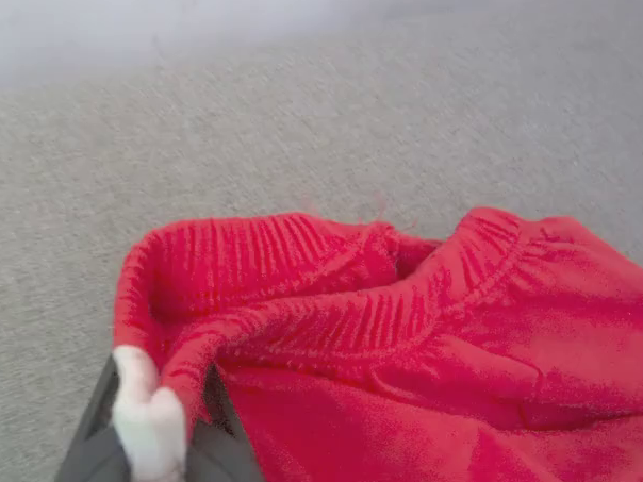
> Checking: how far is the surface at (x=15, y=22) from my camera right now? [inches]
12.3 in
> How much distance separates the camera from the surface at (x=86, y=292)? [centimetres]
16.7 cm
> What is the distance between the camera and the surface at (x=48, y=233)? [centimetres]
17.4 cm
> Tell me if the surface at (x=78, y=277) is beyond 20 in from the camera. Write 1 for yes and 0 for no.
0
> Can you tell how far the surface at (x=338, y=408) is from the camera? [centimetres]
16.4 cm
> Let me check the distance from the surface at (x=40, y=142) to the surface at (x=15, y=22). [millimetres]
172 mm
